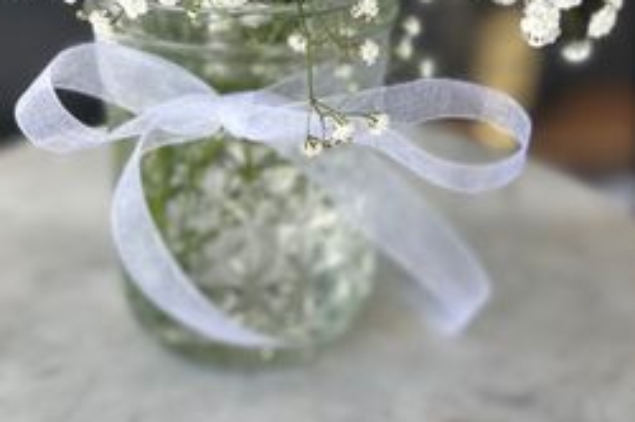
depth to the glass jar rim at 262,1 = 49.6 centimeters
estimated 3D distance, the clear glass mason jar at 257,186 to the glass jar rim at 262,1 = 6.3 centimeters
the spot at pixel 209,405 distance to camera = 54.1 centimeters
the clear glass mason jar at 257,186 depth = 53.3 centimeters
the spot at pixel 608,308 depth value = 59.1 centimeters
